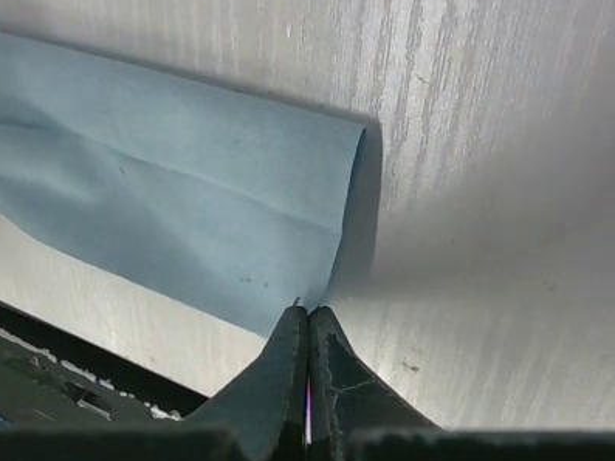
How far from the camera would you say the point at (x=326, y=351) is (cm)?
around 10.9 centimetres

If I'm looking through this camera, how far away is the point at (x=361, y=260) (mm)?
around 147 millimetres

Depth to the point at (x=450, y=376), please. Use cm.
around 14.9 centimetres

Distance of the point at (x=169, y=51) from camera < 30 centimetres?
yes

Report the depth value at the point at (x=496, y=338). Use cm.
around 13.8 centimetres

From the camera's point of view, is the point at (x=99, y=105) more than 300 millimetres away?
no

